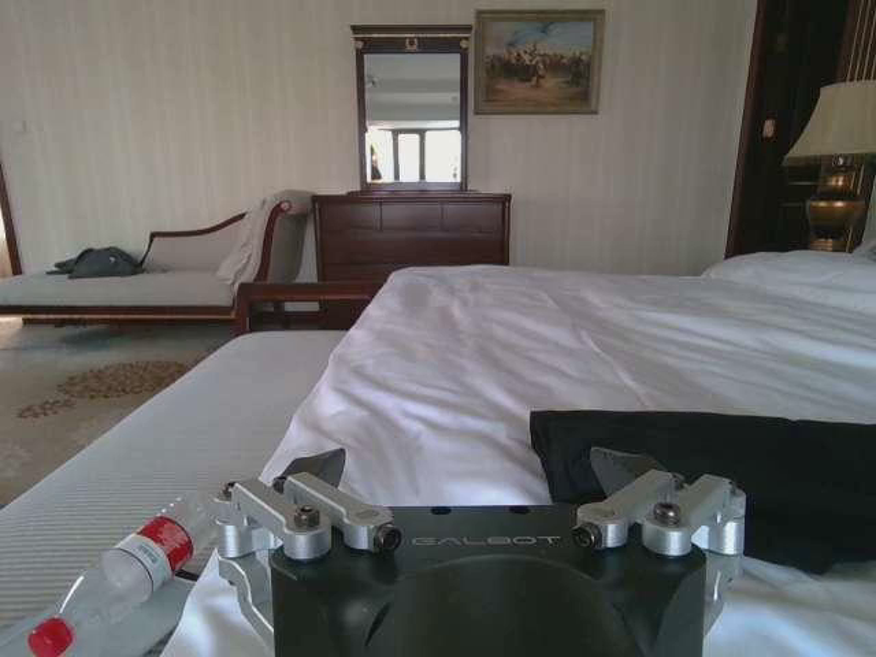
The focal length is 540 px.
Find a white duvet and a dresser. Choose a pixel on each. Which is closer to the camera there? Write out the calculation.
White duvet: pixel (427, 393), depth: about 66.3 cm
Dresser: pixel (372, 233), depth: about 319.7 cm
Compare the depths: 66.3 < 319.7
Answer: white duvet
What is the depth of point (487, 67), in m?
3.390
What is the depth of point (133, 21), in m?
3.317
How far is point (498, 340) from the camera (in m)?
0.917
